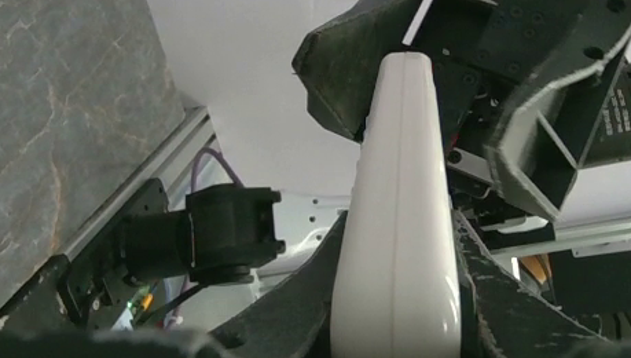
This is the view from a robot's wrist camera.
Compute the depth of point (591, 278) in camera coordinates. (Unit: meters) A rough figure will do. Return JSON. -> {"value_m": 1.02}
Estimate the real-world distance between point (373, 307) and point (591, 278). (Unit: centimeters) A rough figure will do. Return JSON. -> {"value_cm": 107}
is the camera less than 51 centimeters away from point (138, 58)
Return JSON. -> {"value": false}
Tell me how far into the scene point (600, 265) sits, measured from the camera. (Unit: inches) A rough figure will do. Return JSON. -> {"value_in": 40}
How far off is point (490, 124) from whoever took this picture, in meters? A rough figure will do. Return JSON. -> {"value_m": 0.25}
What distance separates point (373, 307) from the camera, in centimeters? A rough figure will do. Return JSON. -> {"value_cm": 8}
